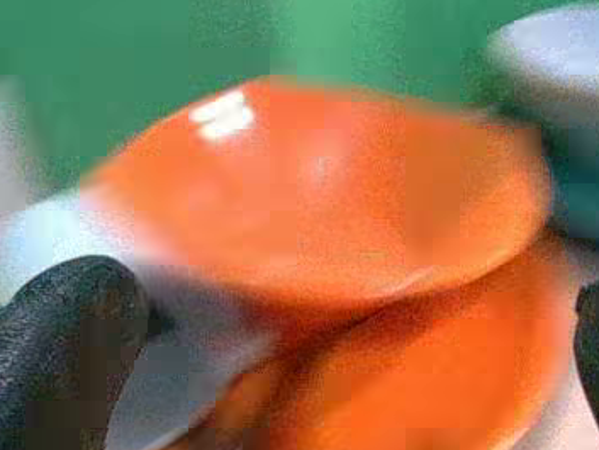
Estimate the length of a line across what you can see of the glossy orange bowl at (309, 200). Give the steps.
True span ~ 17.1 cm
Endpoints: (97, 171), (536, 231)
Apparent span = sqrt((536 - 97)**2 + (231 - 171)**2) = 443 px
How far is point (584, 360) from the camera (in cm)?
9.7
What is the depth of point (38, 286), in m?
0.082
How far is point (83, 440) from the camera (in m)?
0.081
